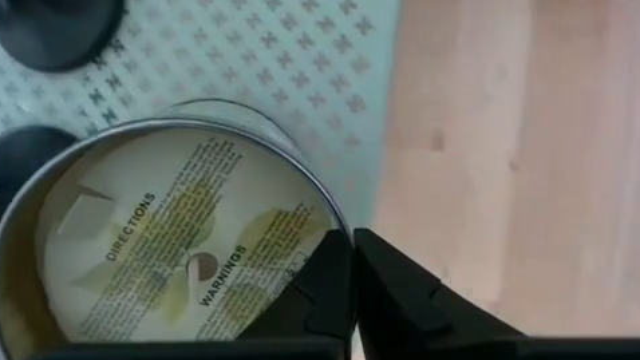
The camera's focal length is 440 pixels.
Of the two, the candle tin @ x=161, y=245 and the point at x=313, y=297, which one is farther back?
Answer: The candle tin @ x=161, y=245
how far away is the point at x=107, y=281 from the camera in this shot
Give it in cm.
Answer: 12.1 centimeters
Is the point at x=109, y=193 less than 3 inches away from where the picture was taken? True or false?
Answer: False
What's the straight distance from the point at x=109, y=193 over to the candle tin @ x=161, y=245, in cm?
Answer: 2.0 centimeters
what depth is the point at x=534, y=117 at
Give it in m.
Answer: 0.291 meters
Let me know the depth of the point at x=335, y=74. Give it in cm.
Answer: 17.5 centimeters
